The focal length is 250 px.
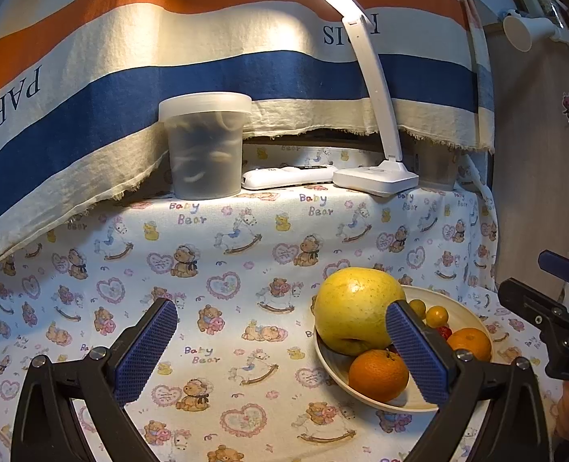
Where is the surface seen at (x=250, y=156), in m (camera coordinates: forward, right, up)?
(0.342, -0.049, 0.106)

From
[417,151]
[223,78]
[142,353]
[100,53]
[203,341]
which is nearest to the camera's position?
[142,353]

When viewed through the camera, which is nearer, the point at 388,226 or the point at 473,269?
the point at 388,226

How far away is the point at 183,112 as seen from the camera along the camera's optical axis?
20.0cm

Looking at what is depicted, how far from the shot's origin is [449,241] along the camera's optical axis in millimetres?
324

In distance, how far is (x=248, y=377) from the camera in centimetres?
19.5

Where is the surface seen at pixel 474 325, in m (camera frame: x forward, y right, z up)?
(0.205, 0.216, -0.108)

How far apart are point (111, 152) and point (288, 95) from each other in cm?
20.6

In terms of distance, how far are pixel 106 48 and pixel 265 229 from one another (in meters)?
0.241

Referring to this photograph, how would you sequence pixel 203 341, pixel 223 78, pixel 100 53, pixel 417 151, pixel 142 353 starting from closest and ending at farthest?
pixel 142 353, pixel 100 53, pixel 203 341, pixel 223 78, pixel 417 151

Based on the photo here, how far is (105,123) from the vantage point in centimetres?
15.7

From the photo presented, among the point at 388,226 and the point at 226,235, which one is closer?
the point at 226,235

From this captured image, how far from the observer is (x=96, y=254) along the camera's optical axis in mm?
203

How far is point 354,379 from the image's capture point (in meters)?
0.160

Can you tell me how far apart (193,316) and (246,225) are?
0.118 meters

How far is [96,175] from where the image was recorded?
167 mm

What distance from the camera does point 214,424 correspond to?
5.62 inches

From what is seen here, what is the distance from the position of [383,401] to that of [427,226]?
0.252 meters

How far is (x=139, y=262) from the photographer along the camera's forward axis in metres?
0.220

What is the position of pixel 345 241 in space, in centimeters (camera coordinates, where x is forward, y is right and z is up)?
(27.9, 7.0, -1.2)

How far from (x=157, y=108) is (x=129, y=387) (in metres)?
0.250

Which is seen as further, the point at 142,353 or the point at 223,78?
the point at 223,78

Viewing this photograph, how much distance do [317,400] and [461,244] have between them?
12.68 inches
